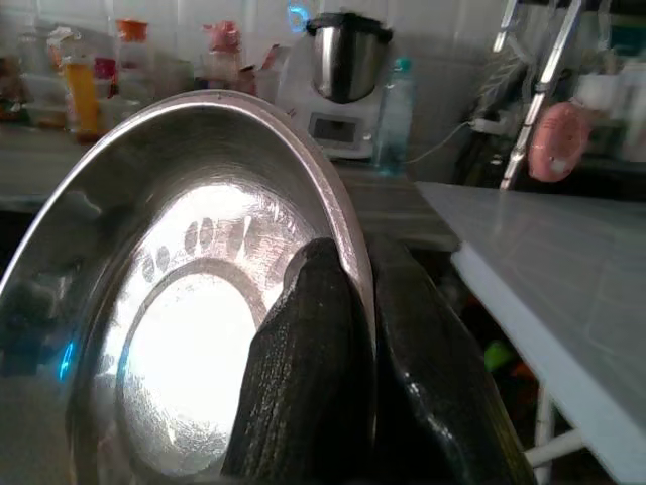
Depth estimate for the spot at x=321, y=159, please. -> roughly 0.099m
Work out which of the spot at x=397, y=258 and the spot at x=621, y=323 is closer to the camera. -> the spot at x=397, y=258
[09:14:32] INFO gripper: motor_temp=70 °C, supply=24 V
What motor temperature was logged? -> The logged motor temperature was 70 °C.
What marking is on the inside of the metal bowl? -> There is a ring around its base, with a row of dark oval reflections beside it.
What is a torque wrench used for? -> A torque wrench is used to tighten a bolt or nut to a set torque.
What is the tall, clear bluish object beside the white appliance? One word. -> Bottle
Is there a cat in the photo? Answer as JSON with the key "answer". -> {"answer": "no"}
Guess how far the bowl at pixel x=182, y=333 is from the lens. -> roughly 0.155m
